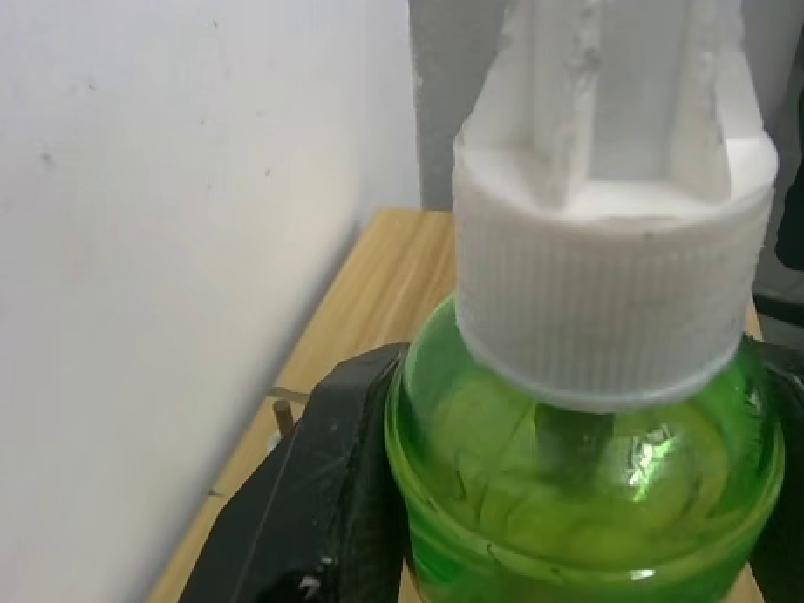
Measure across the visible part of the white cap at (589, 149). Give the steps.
True span ≈ 2.7 cm
Endpoints: (457, 149), (773, 149)
Apparent span = 773 − 457 = 316 px
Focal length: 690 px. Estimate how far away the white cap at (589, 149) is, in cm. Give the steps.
Depth = focal length × true span / apparent span = 690 × 2.7 / 316 = 5.9 cm
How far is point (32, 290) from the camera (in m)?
0.246
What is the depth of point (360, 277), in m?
0.482
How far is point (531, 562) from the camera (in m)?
0.063
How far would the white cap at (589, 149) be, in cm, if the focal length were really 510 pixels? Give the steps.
Depth = focal length × true span / apparent span = 510 × 2.7 / 316 = 4.4 cm
